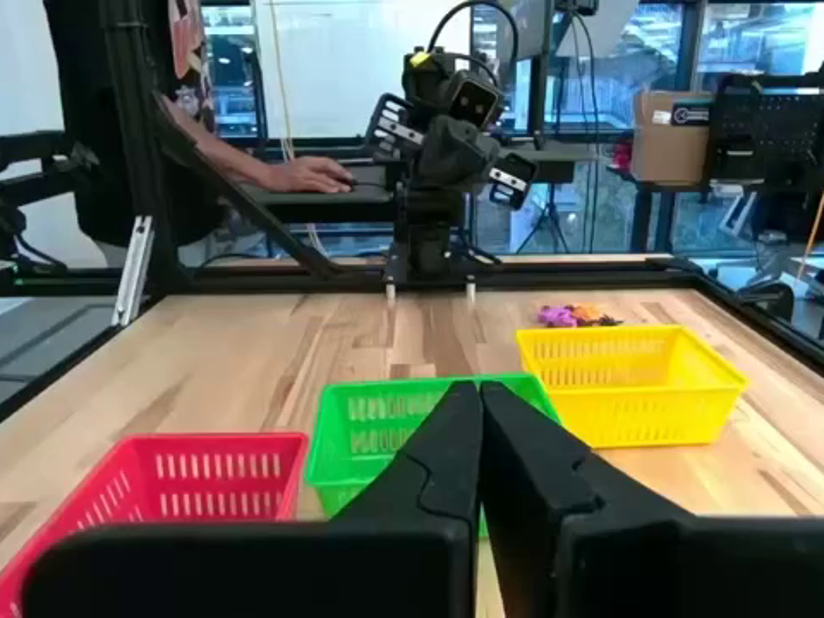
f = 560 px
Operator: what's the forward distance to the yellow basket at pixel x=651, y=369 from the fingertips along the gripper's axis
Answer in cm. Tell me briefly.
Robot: Something like 34.7 cm.
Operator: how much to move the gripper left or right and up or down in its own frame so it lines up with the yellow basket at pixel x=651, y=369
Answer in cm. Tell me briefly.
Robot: You'd move 18.5 cm right and 17.0 cm down.
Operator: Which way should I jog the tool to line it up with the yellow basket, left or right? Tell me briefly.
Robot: My answer: right.
